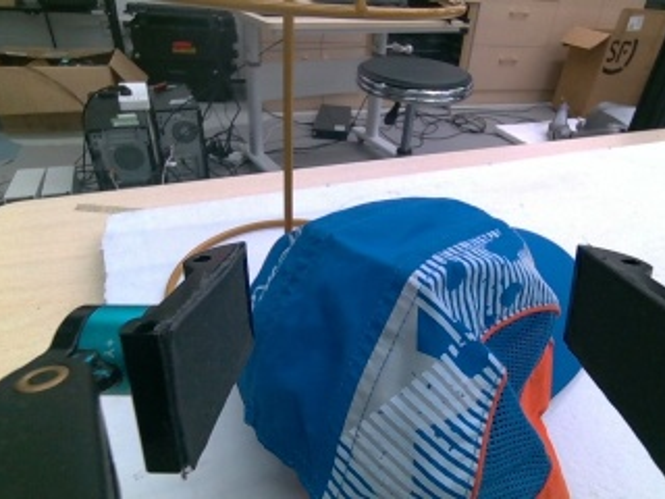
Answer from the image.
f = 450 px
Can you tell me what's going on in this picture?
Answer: A blue cap with striped and orange details sits between two black gripper fingers on a white-covered table, with a stool, boxes and cables in the room behind.
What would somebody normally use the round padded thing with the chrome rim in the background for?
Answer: Sitting on
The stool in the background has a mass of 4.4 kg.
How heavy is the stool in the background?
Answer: The stool has a mass of 4.4 kg.
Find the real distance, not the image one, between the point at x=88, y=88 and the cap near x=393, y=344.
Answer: It's about 2.37 m.
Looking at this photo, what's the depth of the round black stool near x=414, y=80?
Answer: Around 1.14 m.
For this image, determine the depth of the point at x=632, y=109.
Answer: Approximately 2.10 m.
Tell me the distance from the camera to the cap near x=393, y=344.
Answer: The depth is 0.14 m.
